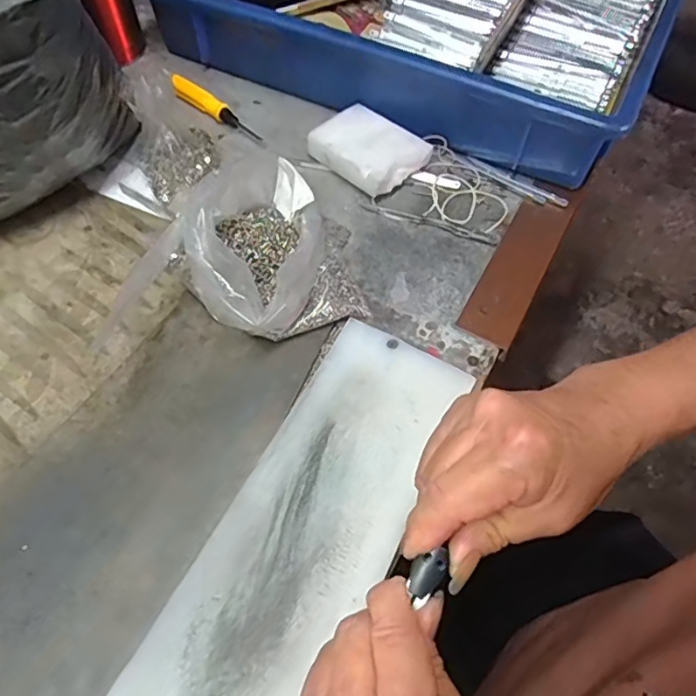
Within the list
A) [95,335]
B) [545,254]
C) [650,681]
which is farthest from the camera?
[545,254]

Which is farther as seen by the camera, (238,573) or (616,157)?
(616,157)

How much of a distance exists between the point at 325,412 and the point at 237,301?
3.42 inches

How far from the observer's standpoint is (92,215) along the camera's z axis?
1.438ft

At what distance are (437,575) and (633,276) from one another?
1.143 metres

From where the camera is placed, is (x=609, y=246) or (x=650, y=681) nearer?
(x=650, y=681)

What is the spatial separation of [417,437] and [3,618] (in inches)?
9.54

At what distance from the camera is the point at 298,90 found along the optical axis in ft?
1.663

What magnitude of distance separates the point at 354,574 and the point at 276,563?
4.2 centimetres

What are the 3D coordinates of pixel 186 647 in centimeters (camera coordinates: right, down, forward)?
(-8.1, 14.9, 29.0)

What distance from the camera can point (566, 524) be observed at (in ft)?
0.779

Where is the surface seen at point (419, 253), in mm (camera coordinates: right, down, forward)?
(53, -71, 433)

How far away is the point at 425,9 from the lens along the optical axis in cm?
49.9

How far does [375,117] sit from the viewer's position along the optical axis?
1.538 feet

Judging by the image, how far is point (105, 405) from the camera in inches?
14.37

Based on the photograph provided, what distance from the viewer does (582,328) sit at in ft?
3.752

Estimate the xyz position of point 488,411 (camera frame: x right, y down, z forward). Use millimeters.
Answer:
(57, 26, 237)

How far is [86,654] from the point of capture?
11.63 inches

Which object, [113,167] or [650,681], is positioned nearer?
[650,681]

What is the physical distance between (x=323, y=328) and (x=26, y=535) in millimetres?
213

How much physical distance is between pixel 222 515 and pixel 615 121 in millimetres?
359

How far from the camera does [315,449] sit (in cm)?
34.5

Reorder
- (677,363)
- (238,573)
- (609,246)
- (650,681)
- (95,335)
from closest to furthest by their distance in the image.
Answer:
(650,681) → (677,363) → (238,573) → (95,335) → (609,246)
